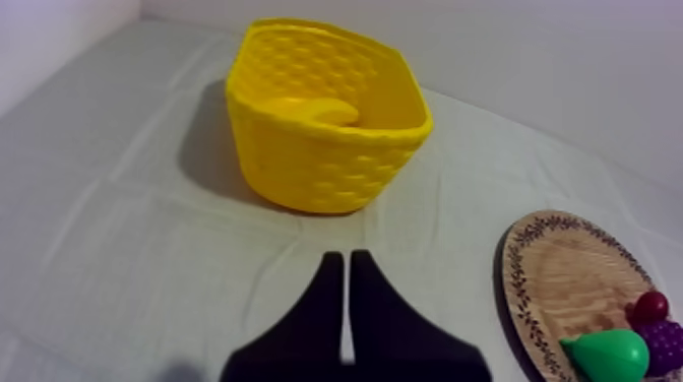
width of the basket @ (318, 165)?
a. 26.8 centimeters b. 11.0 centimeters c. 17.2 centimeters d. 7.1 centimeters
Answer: c.
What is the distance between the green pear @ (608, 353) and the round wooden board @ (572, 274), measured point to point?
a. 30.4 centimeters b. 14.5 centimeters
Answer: b.
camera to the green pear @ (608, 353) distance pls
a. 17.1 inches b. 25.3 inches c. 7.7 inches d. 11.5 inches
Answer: d.
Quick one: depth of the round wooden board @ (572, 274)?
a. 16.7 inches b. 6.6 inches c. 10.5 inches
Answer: a.
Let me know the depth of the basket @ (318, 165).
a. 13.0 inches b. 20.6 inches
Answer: a.
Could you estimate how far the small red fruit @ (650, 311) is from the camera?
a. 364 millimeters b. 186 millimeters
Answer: a.
